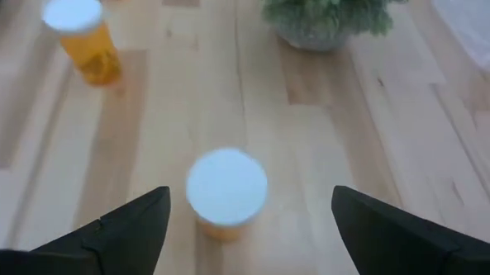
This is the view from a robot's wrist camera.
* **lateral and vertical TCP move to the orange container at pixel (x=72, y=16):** Left: 13.4 cm, then up: 8.1 cm.
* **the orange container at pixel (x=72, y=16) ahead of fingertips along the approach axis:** 14.1 cm.
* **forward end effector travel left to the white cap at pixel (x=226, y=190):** 4.3 cm.
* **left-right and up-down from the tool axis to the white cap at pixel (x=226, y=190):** Left: 1.0 cm, then down: 2.1 cm.
